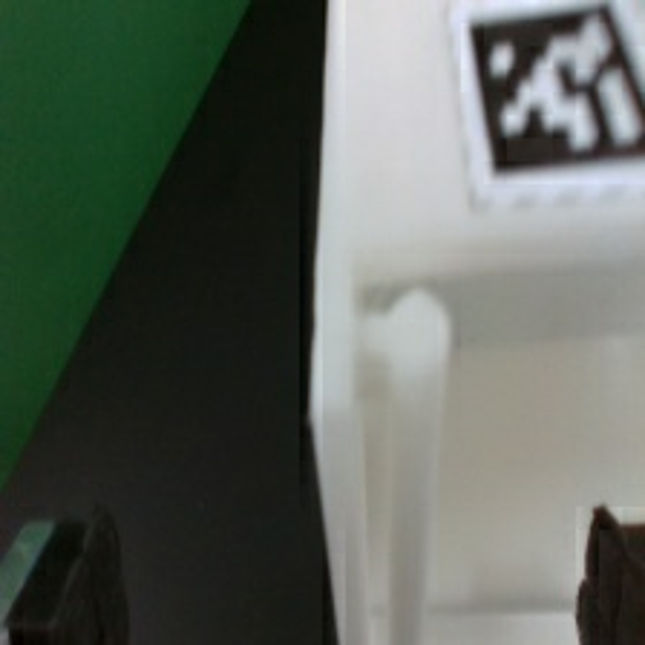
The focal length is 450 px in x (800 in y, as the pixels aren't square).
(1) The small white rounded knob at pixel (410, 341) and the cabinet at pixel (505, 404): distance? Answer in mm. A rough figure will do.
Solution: 77
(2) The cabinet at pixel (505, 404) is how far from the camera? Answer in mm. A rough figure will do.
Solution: 116
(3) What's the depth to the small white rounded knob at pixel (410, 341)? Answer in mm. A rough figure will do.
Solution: 49
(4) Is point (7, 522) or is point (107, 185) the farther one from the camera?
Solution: point (107, 185)
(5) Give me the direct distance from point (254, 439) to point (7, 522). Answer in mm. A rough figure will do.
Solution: 114
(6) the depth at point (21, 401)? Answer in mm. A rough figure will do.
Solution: 221
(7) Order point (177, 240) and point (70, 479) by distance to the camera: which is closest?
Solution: point (70, 479)
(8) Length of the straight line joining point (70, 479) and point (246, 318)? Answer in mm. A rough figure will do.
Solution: 91
